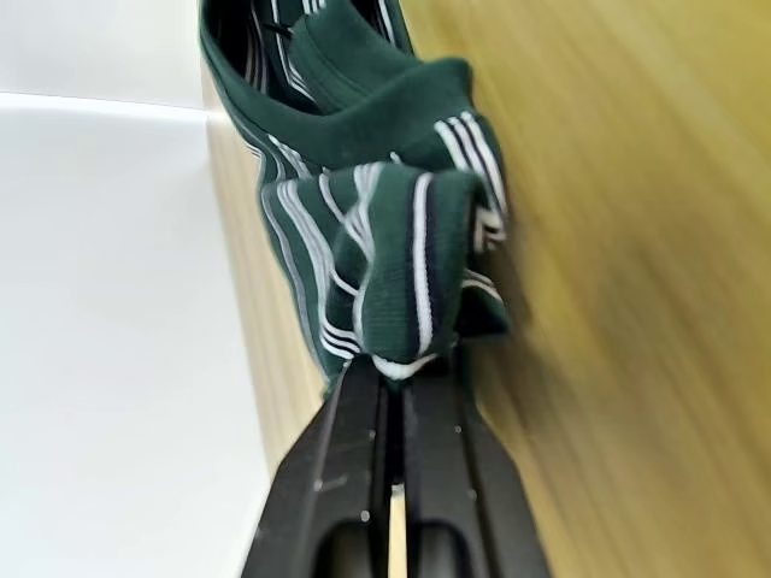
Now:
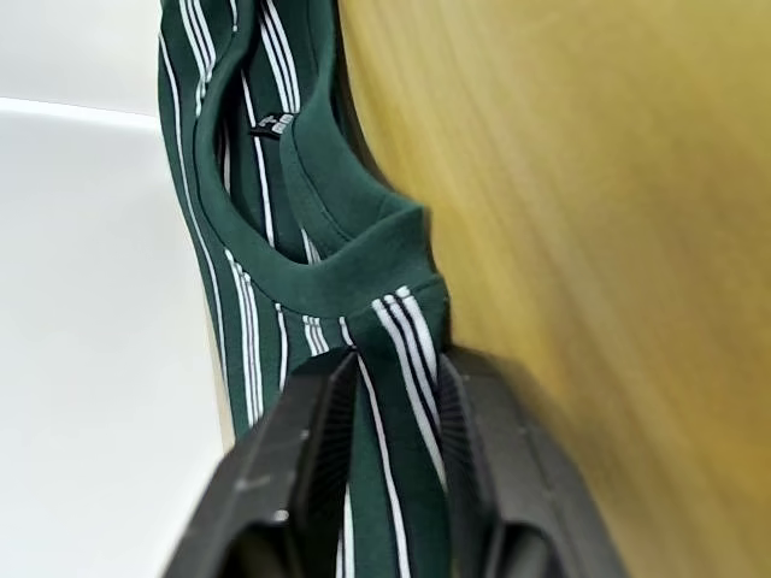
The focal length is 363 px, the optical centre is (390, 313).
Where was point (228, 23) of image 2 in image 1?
out of view
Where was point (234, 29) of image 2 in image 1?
out of view
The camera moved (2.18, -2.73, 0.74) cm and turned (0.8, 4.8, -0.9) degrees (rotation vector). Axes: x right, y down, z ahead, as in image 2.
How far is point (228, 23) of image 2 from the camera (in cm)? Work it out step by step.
Same point in image 1: out of view, so can't triangulate
Depth by eye: about 14.0 cm
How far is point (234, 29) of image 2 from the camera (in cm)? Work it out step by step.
Same point in image 1: out of view, so can't triangulate
Depth by eye: about 13.8 cm
